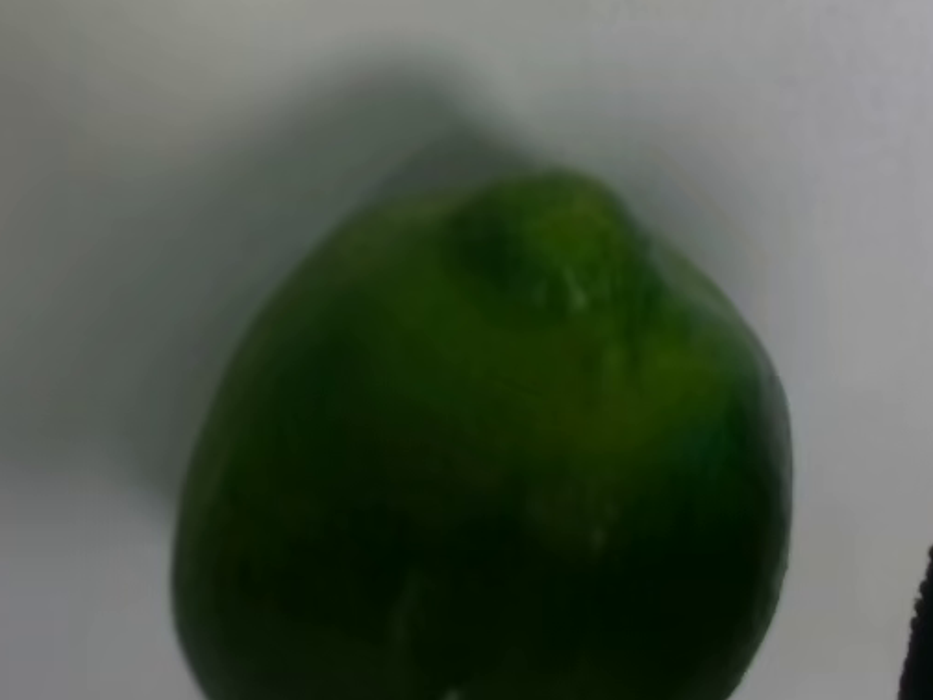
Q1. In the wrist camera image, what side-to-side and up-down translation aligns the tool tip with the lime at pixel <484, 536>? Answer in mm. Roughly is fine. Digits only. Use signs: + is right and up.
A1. [2, 21]

